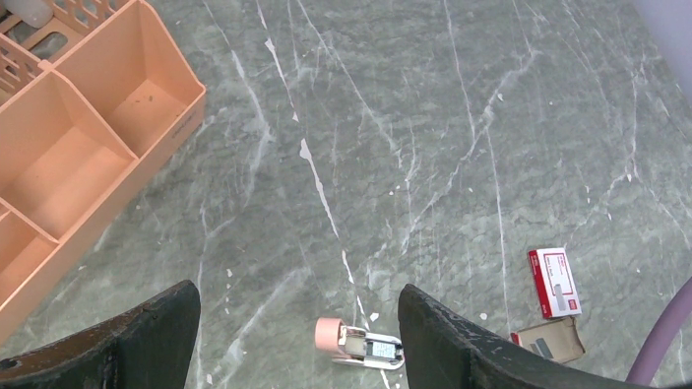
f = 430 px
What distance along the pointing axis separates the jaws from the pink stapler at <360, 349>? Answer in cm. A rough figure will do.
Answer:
6 centimeters.
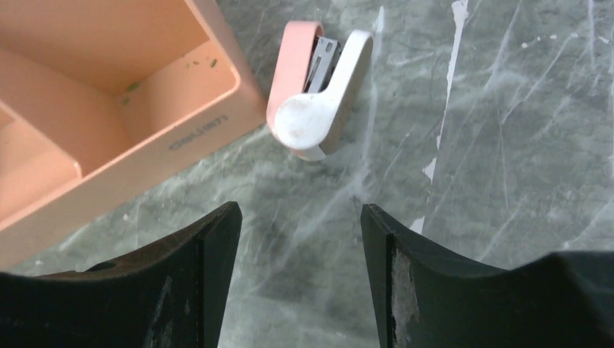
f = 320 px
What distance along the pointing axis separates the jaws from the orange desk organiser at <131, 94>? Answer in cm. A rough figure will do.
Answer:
7 centimeters.
